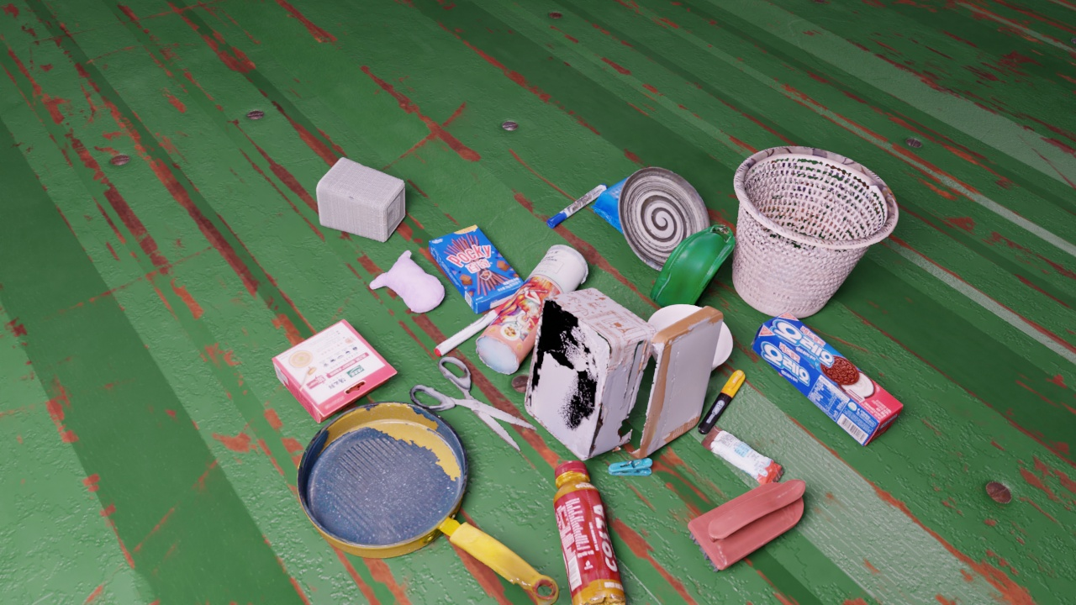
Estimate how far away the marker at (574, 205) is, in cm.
131.5
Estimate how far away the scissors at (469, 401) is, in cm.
102.0
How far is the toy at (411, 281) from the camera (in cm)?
114.4
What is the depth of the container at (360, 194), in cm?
123.3
